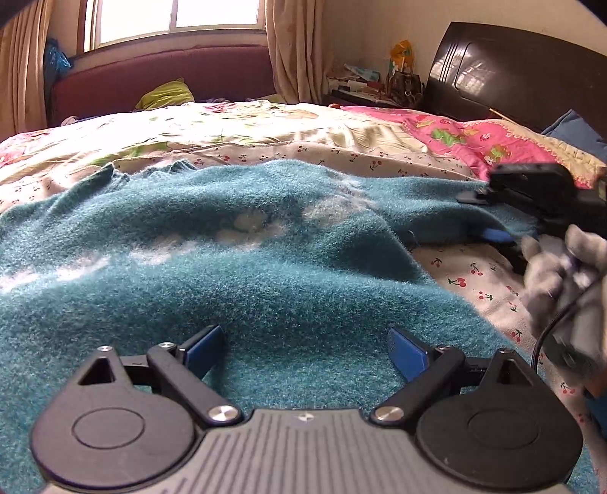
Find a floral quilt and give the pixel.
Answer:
(227,126)

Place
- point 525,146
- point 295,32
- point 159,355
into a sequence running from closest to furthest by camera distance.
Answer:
point 159,355 < point 525,146 < point 295,32

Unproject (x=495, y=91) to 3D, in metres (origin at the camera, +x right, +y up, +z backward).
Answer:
(0.707, 0.641, -0.725)

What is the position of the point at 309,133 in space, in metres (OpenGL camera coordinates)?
(0.009, 0.245, -0.493)

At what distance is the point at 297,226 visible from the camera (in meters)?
0.226

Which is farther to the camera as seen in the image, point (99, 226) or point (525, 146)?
point (525, 146)

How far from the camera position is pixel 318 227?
223 mm

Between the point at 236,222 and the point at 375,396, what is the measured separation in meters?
0.166

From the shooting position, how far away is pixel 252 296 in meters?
0.155

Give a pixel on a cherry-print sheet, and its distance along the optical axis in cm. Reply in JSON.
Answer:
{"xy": [466, 277], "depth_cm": 22.8}

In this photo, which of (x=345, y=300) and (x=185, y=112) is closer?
(x=345, y=300)

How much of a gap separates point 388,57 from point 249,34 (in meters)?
0.964

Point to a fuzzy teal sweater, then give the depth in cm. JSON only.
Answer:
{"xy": [235, 266], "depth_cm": 17.6}

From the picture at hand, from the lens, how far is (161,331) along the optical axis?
134mm

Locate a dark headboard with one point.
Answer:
[523, 72]

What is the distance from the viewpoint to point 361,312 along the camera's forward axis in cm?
15.3

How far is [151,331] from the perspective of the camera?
133mm

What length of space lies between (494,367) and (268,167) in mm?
294

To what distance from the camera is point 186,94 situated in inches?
53.13

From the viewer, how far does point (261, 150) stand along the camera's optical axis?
1.310 feet

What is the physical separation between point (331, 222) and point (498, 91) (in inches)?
40.87

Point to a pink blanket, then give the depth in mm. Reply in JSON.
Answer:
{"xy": [466, 140], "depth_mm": 606}
